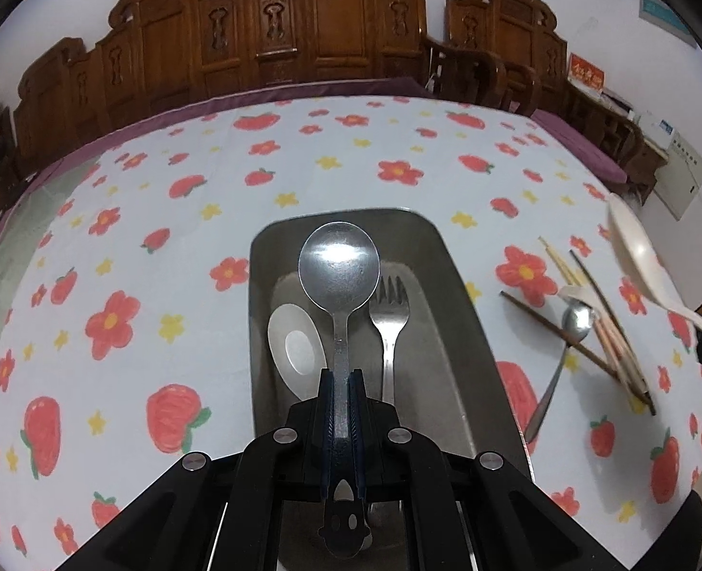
camera to the spot at pixel column 128, row 279 distance pls
a: 22.5 centimeters
b: 10.3 centimeters
c: 4.7 centimeters
d: 49.0 centimeters
a
the spot at pixel column 268, row 69 further from lens than the spot at pixel column 266, row 448
a: Yes
b: No
a
How far into the scene is the spot at pixel column 381, row 429, counting from the camera?
a: 5.1 centimeters
b: 13.8 centimeters
c: 3.1 centimeters
d: 8.4 centimeters
d
Tell which is farther away: the spot at pixel column 423, row 163 or the spot at pixel column 448, row 215.
a: the spot at pixel column 448, row 215
b: the spot at pixel column 423, row 163
b
